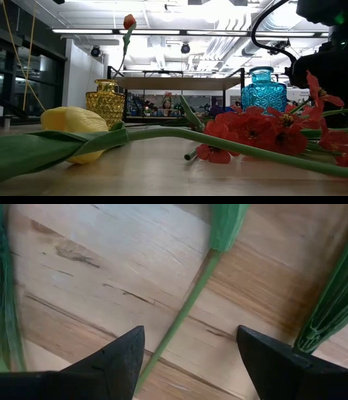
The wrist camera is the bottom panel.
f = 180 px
Operator: how far left-right is the green stem at (179, 321) relative to the hand
Robot: 0.9 cm to the left
Operator: How far is the green stem at (179, 321) from the tool's pointing line, up or down, in the wrist camera image?
Robot: 0.5 cm up
